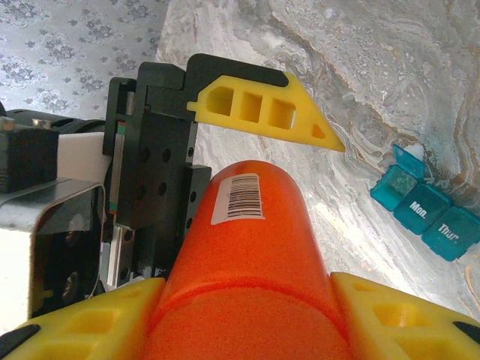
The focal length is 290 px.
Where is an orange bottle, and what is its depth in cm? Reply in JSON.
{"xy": [252, 247], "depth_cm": 8.0}
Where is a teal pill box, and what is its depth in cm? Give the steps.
Location: (427, 210)
Edge pixels: (405, 226), (437, 190)
Apparent span = sqrt((437 - 405)^2 + (226 - 190)^2) = 48 px
Real span ≈ 4.1 cm
Depth = focal length * real span / apparent span = 290 * 4.1 / 48 = 24.8 cm
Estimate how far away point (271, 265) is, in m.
0.074
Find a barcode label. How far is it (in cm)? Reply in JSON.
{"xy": [238, 199], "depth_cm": 11.1}
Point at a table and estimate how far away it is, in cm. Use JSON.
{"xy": [360, 67], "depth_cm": 30.0}
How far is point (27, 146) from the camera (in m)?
0.078
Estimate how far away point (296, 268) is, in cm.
7.6
